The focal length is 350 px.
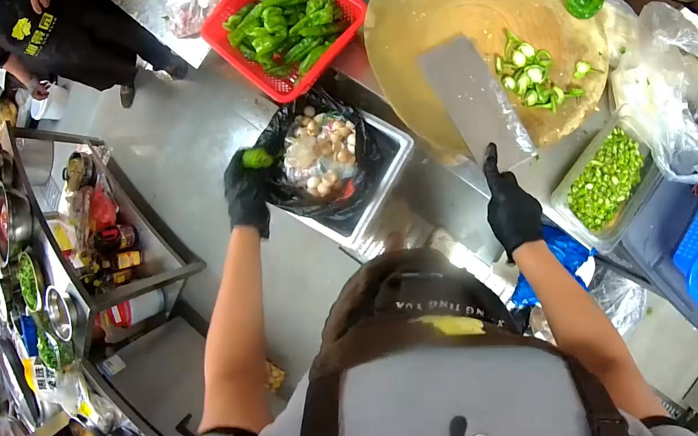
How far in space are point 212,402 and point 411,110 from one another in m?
0.513

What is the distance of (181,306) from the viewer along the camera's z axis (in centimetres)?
153.8

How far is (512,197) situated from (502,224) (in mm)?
45

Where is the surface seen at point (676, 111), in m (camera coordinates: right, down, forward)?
(0.594, -0.217, 0.418)

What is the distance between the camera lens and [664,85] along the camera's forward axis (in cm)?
42.2

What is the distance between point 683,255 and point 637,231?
12.5cm

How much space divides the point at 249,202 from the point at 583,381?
434 mm

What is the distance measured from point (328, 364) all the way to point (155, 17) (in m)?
0.940

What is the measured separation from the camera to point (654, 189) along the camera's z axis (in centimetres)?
50.2

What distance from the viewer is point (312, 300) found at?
5.330 feet

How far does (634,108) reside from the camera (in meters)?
0.487

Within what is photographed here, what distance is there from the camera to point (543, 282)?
40.6 cm

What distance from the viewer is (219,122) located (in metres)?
1.579

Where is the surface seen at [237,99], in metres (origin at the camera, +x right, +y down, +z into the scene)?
(-0.557, -0.557, 1.559)

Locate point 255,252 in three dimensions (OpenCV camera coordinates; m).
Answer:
(-0.126, 0.044, 0.457)

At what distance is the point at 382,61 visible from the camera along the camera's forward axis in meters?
0.549

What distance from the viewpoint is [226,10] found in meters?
0.623
